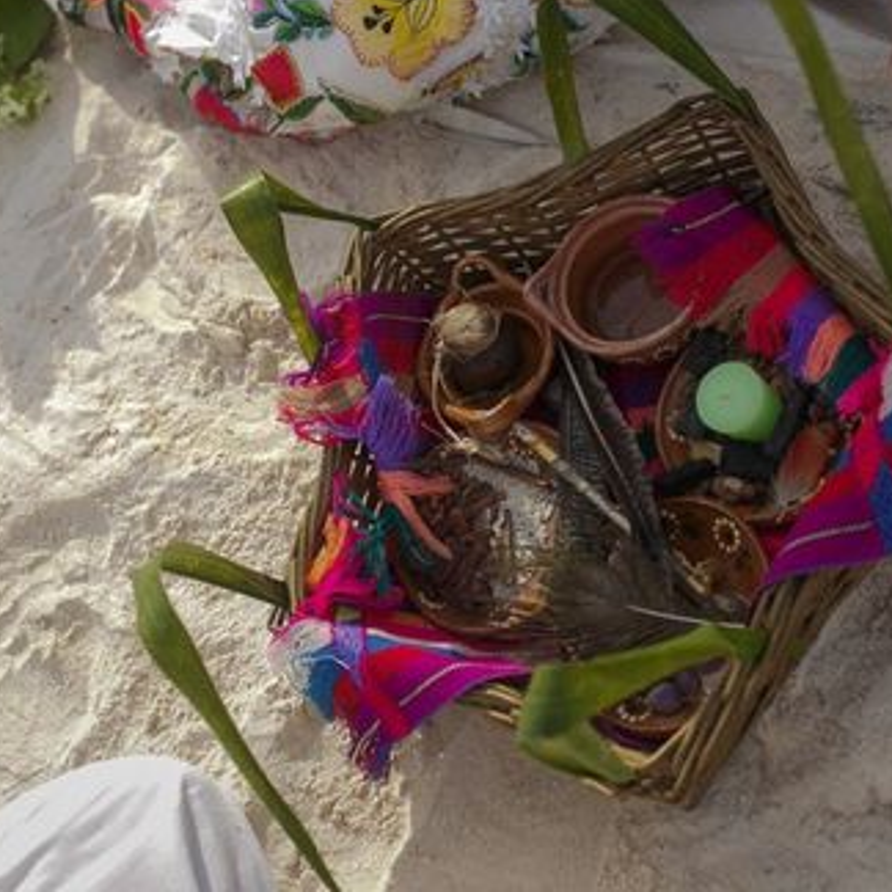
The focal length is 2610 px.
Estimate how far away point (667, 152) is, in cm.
173.4
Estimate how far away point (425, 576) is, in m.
1.733
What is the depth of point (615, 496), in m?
1.704
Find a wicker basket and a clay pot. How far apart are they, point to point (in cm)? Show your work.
Wicker basket: pixel (527, 246), depth: about 179.3 cm
Clay pot: pixel (496, 362), depth: about 174.6 cm
Offset in the image plane: about 8.0 cm
Depth offset = 179.3 - 174.6 = 4.7 cm
Total distance = sqrt(offset in the image plane^2 + depth offset^2) = sqrt(8.0^2 + 4.7^2) = 9.3 cm
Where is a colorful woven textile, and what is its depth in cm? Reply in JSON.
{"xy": [846, 370], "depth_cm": 163.6}
